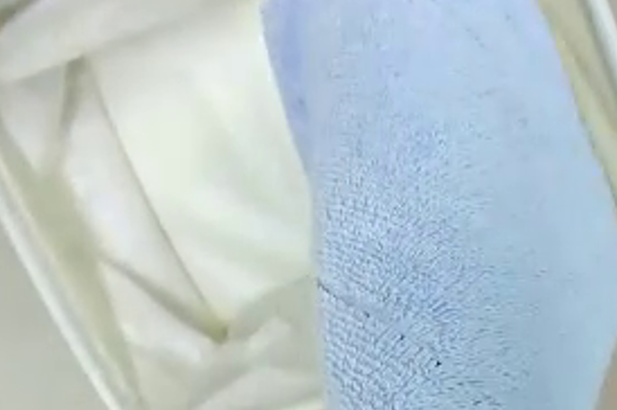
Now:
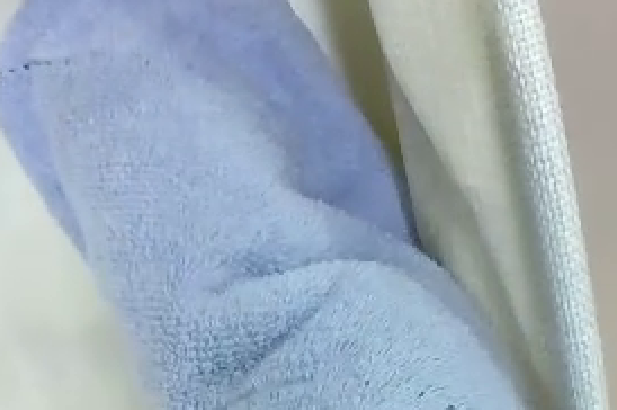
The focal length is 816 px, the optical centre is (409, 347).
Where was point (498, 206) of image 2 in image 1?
[586, 51]
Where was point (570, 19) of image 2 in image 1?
out of view
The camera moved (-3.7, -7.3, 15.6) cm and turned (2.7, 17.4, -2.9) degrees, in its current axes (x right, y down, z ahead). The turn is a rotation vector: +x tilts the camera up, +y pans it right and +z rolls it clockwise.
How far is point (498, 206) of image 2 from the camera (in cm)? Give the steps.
In image 1: (586, 51)
Lens distortion: too large to triangulate
Depth ≈ 16.1 cm
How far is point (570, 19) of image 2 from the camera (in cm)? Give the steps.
In image 1: out of view, so can't triangulate
Depth ≈ 26.2 cm
